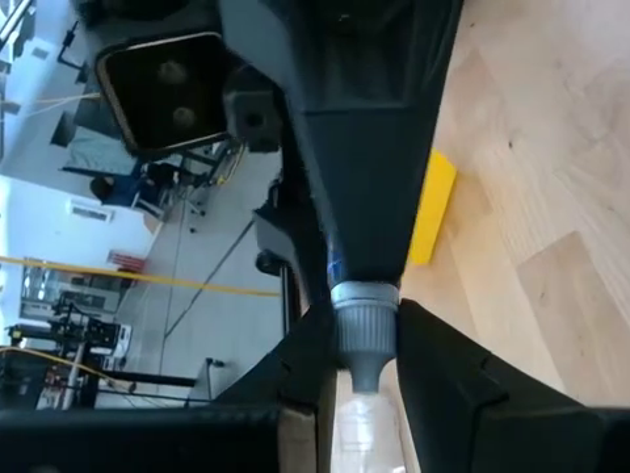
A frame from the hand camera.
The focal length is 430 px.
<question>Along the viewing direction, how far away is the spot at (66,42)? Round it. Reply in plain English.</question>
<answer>The depth is 5.1m.</answer>
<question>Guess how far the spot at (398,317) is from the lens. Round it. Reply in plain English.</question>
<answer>That's 0.1m.</answer>
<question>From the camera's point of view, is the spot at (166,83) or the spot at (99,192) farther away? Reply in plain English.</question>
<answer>I'd go with the spot at (99,192).</answer>
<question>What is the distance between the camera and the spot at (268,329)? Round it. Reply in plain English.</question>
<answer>Estimated at 2.7m.</answer>
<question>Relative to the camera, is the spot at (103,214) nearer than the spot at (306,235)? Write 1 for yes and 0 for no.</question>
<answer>0</answer>
